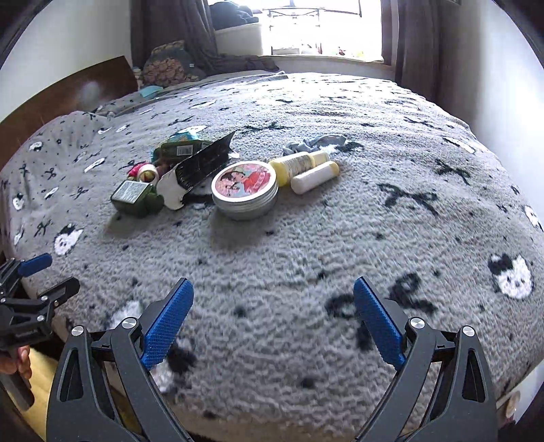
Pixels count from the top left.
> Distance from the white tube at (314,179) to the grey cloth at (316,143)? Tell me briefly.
Approximately 3.2 in.
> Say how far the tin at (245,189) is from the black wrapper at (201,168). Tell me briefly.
Close to 3.5 in.
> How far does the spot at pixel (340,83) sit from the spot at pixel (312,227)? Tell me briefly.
Close to 34.4 in.
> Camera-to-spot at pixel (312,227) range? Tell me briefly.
Estimated at 7.3 in.
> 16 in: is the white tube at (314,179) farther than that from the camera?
No.
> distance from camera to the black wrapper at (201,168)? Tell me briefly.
Roughly 9.8 in from the viewpoint.
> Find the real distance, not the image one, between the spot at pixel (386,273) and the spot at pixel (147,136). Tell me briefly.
About 23.8 in.
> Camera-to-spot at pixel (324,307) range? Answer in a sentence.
The camera is 5.2 in from the spot at pixel (324,307).
